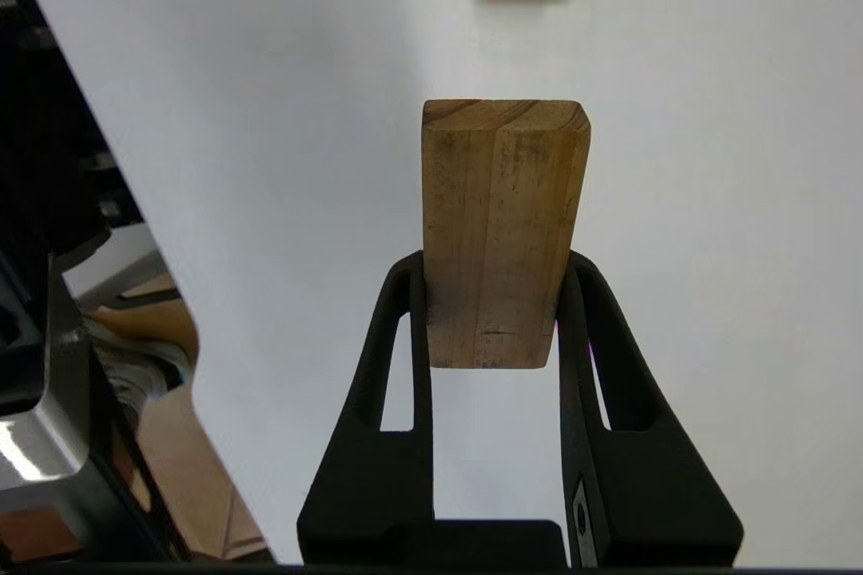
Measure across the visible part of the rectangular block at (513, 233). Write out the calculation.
Actual span ~ 3.2 cm
Endpoints: (423, 233), (572, 233)
Span in the image = 572 - 423 = 149 px
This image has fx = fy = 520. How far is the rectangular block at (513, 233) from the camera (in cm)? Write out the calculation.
Depth = focal length * actual span / span in the image = 520 * 3.2 / 149 = 11.2 cm
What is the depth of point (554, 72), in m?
0.25
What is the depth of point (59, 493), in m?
0.32
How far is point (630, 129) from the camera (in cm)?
27.1
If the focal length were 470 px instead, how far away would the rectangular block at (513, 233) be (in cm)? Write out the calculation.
Depth = focal length * actual span / span in the image = 470 * 3.2 / 149 = 10.1 cm
